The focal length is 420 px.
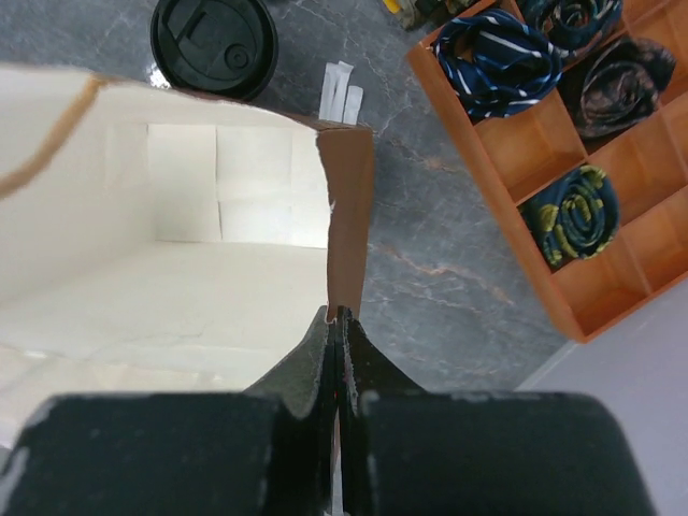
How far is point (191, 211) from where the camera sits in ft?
1.282

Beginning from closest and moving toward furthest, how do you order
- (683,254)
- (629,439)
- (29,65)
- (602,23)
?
(602,23), (29,65), (629,439), (683,254)

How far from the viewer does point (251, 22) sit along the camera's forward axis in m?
0.288

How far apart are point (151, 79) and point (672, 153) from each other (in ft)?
1.667

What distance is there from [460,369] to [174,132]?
389 mm

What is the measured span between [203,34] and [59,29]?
178 millimetres

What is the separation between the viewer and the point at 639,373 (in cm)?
44.6

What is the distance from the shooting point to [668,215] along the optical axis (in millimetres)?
465

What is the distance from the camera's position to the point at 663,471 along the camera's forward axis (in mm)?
368

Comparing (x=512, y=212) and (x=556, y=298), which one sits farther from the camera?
(x=556, y=298)

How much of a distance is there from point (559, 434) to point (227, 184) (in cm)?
38.7

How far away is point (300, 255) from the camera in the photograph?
393 millimetres

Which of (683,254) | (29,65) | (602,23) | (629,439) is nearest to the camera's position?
(602,23)

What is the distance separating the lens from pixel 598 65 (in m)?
0.359

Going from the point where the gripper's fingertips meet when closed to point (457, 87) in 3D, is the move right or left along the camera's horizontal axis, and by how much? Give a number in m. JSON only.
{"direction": "right", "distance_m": 0.105}

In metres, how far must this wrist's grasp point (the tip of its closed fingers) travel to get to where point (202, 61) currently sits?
0.232

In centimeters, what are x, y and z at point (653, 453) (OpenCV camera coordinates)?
(28.7, 17.9, 38.3)

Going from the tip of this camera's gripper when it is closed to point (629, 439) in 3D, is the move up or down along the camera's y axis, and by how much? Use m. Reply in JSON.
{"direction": "down", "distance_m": 0.153}

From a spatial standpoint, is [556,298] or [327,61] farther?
[556,298]

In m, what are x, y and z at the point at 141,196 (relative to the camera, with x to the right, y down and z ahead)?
(-0.176, -0.055, 0.368)

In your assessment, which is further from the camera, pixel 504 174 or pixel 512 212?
pixel 504 174

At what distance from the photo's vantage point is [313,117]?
0.407 meters

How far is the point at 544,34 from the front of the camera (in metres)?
0.349

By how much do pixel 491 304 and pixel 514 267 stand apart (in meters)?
0.049

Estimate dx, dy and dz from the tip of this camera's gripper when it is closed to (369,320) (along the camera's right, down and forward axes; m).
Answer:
(0.031, 0.046, 0.307)

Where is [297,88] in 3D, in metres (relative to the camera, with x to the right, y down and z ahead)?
(-0.043, -0.162, 0.399)

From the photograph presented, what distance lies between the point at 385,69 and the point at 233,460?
426 mm
